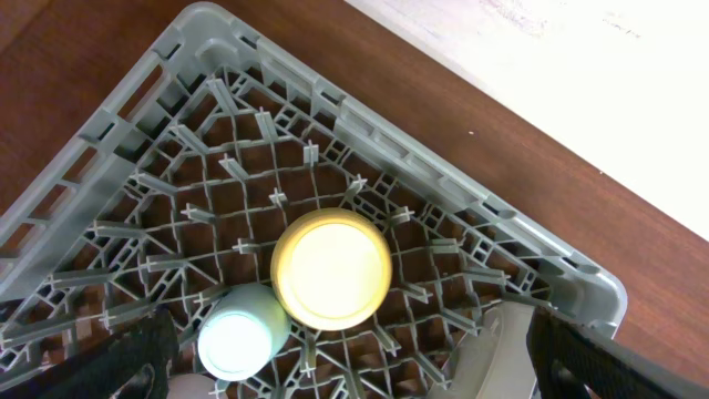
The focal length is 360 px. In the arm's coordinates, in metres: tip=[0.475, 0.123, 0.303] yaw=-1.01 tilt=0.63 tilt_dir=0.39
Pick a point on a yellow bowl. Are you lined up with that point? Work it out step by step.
Yellow bowl: pixel (330, 262)
Spot straight below the gripper: (322, 280)
Gap right in the image ≈ 0.007 m
Gap up in the image ≈ 0.015 m
Image right, in the arm's axes = (cos(yaw), sin(yaw)) = (cos(-1.01), sin(-1.01)) = (0.532, -0.847)
Image up, in the arm's axes = (-sin(yaw), cos(yaw)) = (0.847, 0.532)
Move = gap right × image right + gap up × image up = 0.007 × (0.532, -0.847) + 0.015 × (0.847, 0.532) = (0.016, 0.002) m
Target = tip + move = (0.475, 0.123) + (0.016, 0.002) = (0.491, 0.125) m
Distance to move = √(0.016² + 0.002²) = 0.016 m
Lined up (within 0.02 m)? 0.016 < 0.02, so yes
